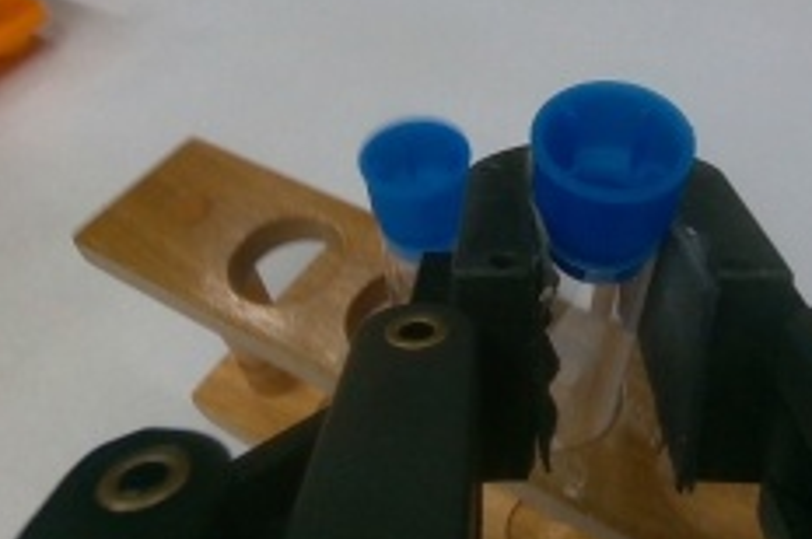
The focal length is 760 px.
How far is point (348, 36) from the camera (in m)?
0.34
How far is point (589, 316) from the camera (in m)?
0.08
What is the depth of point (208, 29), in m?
0.36
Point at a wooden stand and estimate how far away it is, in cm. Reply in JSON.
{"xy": [614, 533], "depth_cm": 9.2}
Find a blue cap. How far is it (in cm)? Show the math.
Pixel: (610, 131)
Endpoints: (614, 82), (614, 278)
Span in the image = 278 - 82 = 196 px
Real span ≈ 1.8 cm
Distance = focal length · real span / span in the image = 760 · 1.8 / 196 = 7.0 cm
